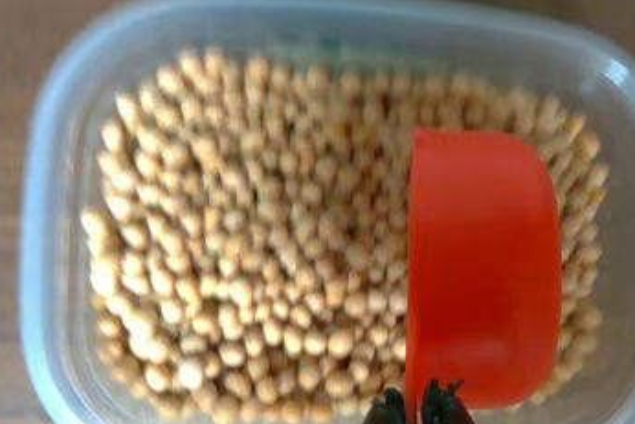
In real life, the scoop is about 2.2 inches long.
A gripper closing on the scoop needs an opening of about 1.2 inches.
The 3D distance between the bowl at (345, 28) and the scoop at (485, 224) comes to 2.6 inches.
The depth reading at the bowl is 5.7 inches.
